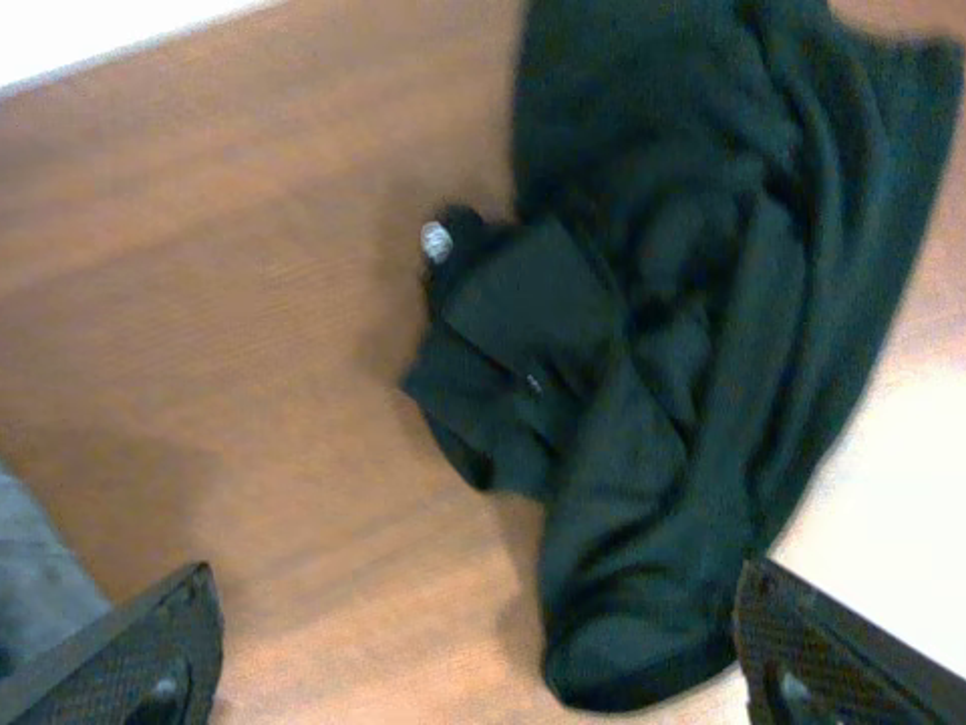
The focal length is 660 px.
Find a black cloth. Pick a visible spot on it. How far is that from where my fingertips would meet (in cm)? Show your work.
Where the fingertips would meet: pixel (477, 594), depth ≈ 9.5 cm
Black cloth: pixel (657, 331), depth ≈ 39.6 cm
Ahead = object depth − fingertip depth = 39.6 − 9.5 = 30.1 cm
Right of the fingertips ≈ 10.6 cm
Down from the fingertips ≈ -5.3 cm
Straight-line distance = √(ahead² + right² + down²) = √(30.1² + 10.6² + (-5.3)²) = 32.3 cm
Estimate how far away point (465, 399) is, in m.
0.387
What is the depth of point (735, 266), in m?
0.417
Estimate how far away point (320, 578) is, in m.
0.413
